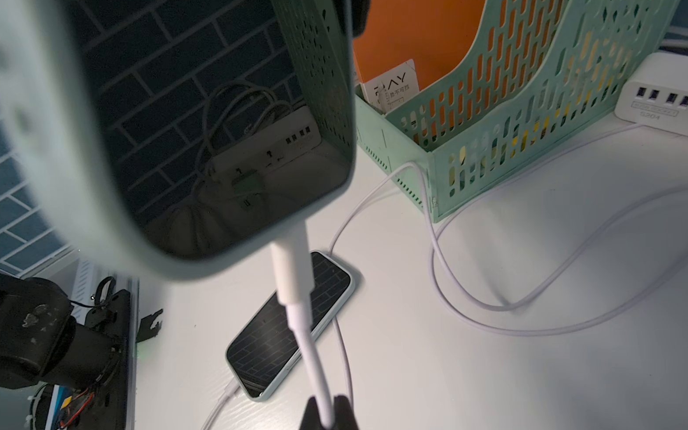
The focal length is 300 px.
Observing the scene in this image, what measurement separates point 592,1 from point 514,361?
262 mm

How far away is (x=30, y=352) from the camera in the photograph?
249mm

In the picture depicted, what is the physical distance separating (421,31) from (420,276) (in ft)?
0.771

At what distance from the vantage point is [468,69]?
1.103 feet

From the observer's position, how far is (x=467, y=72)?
339 mm

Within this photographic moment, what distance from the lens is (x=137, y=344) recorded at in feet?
1.153

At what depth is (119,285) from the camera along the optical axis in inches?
16.57

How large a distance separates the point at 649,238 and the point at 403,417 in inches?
9.77

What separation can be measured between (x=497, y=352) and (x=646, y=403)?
8.6 centimetres

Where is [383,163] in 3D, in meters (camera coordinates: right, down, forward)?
(0.049, -0.059, 0.390)

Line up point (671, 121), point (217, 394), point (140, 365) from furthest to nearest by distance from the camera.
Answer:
1. point (140, 365)
2. point (671, 121)
3. point (217, 394)

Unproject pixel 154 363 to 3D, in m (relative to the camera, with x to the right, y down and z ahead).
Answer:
(-0.230, 0.168, 0.328)

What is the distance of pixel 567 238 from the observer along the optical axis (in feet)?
0.939

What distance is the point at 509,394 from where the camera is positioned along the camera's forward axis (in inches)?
8.79

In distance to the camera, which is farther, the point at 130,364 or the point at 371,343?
the point at 130,364

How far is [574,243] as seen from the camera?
0.923 ft

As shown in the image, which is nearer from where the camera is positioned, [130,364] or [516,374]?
[516,374]
